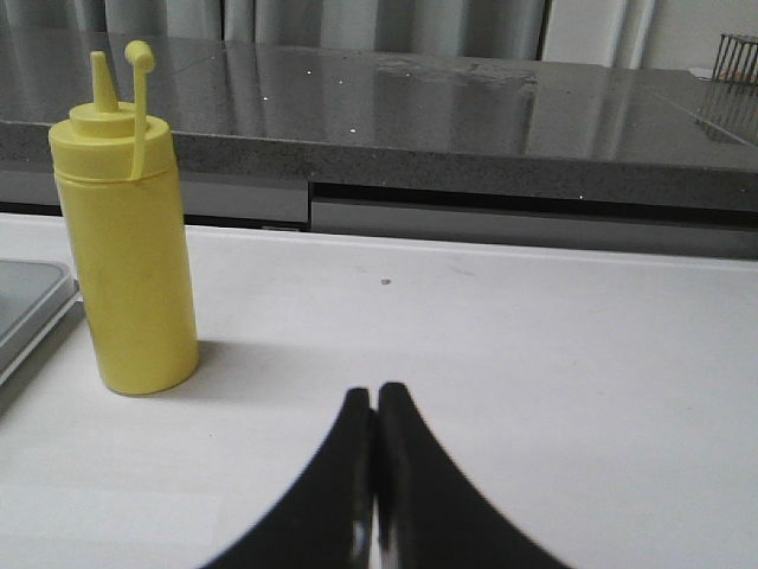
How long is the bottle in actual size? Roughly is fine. 20cm
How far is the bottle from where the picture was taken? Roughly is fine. 32cm
